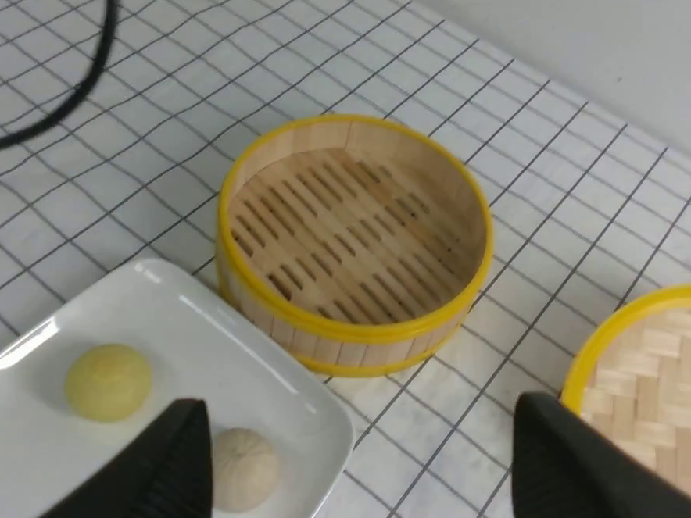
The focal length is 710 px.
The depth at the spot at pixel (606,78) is 772 mm.
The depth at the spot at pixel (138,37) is 756 mm.
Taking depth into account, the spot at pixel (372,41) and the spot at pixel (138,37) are 256 mm apart.
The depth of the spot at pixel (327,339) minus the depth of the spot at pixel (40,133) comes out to -150 mm.
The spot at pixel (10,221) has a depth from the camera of 591 mm.
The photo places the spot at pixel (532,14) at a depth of 785 mm.
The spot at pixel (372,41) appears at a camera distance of 808 mm.
